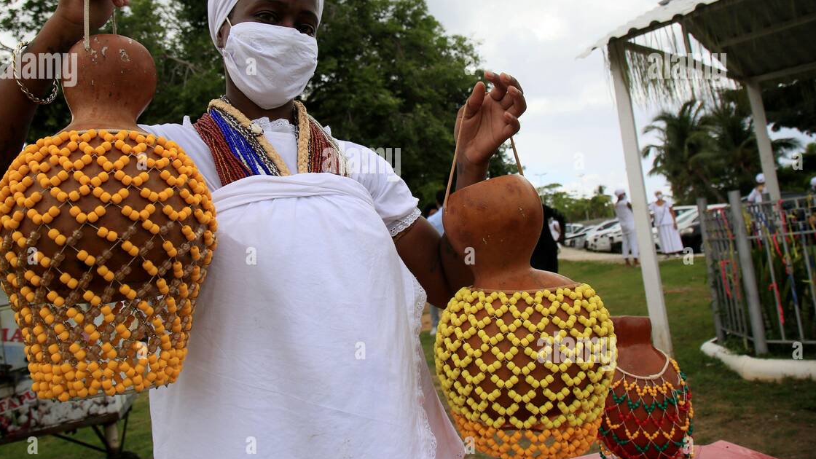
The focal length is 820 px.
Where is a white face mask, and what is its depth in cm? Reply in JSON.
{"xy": [269, 61], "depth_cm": 133.0}
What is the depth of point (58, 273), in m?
0.932
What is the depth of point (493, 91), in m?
1.274
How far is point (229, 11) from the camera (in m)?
1.372
